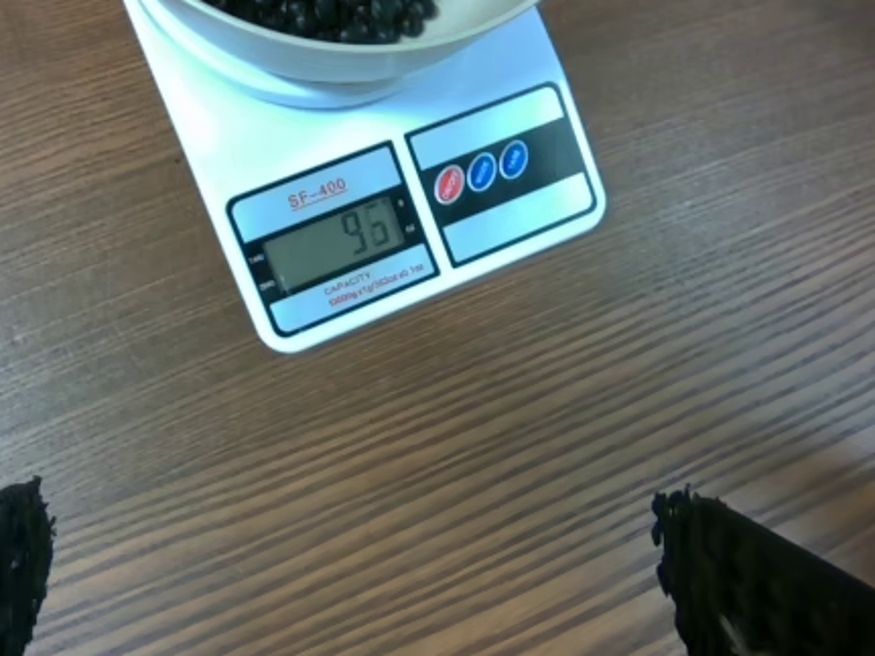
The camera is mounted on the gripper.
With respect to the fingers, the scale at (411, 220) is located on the right.
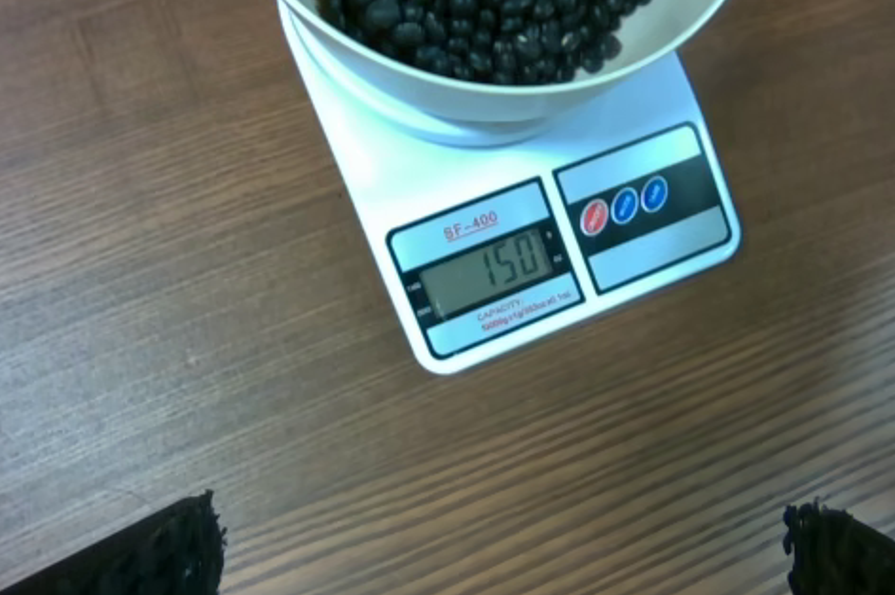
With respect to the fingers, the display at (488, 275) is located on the left.
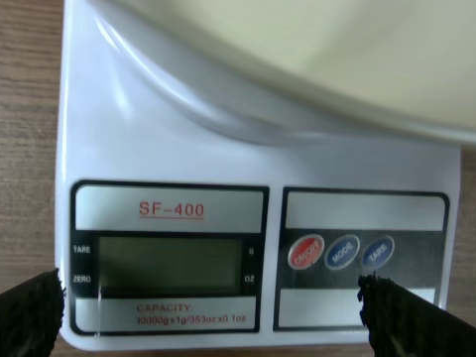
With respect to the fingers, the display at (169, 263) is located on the left.
